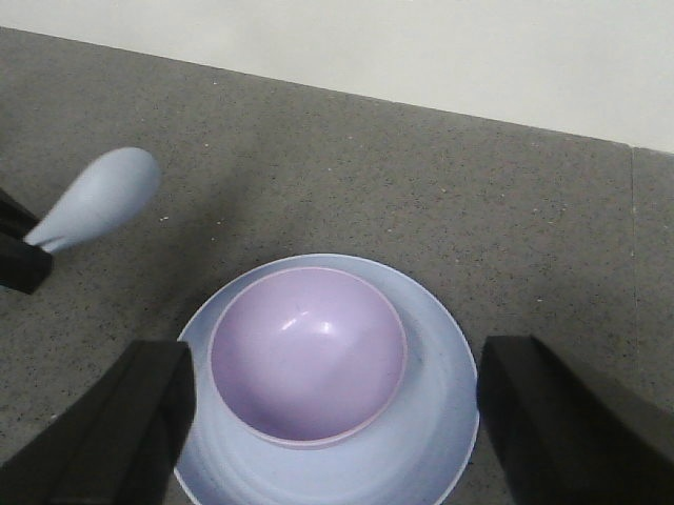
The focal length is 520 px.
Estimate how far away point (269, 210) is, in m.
0.519
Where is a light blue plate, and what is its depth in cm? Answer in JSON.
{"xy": [408, 458], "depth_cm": 34.5}
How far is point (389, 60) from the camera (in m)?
0.612
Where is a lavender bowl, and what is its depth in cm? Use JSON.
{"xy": [308, 349], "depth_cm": 39.6}
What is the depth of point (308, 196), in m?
0.533
